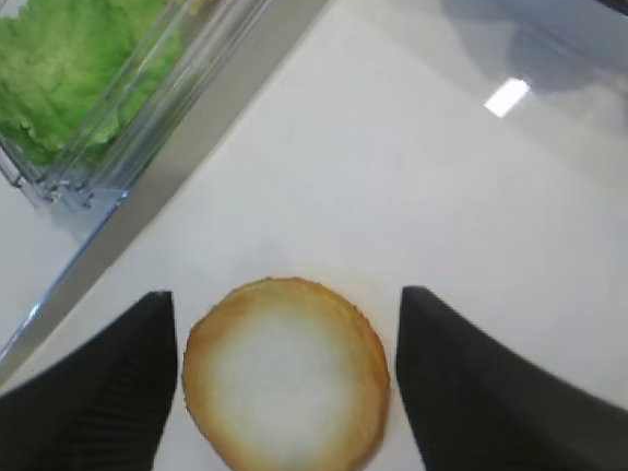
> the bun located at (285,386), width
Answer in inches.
3.7
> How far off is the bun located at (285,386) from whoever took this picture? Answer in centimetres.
24.3
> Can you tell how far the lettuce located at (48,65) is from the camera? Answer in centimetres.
26.0
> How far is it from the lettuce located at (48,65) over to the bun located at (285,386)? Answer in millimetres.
189
